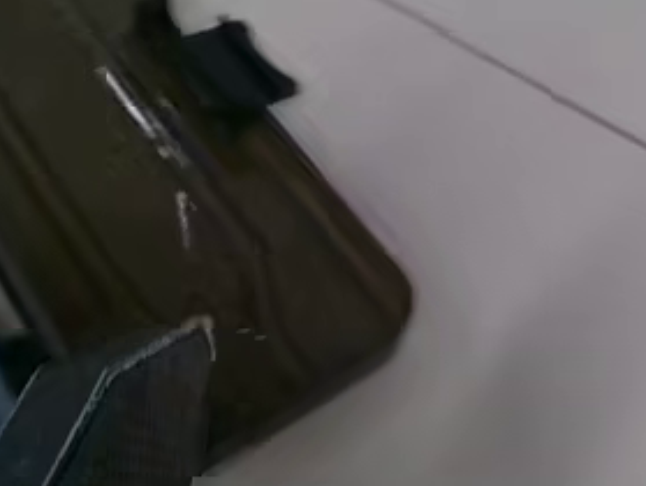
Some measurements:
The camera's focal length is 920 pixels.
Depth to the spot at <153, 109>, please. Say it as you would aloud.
twenty-six centimetres
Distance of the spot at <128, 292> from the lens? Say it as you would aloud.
twenty-three centimetres
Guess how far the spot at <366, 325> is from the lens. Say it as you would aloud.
twenty-two centimetres
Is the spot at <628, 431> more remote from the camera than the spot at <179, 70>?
nope
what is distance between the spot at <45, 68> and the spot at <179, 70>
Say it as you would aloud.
four centimetres
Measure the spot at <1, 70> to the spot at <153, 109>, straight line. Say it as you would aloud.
five centimetres
